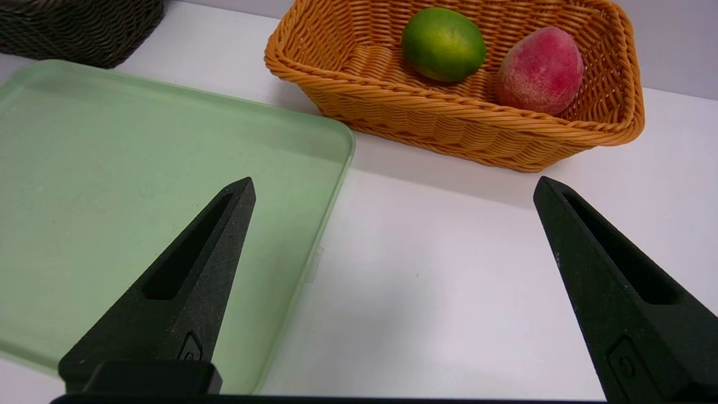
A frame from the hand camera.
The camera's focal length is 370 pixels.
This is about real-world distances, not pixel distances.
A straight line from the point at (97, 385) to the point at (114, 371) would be 0.1 inches long.
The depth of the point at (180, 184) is 12.7 inches.
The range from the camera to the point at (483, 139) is 11.7 inches.
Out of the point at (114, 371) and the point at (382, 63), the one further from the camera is the point at (382, 63).
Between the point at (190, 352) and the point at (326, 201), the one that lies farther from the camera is the point at (326, 201).
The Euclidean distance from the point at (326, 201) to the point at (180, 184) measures 5.2 inches.
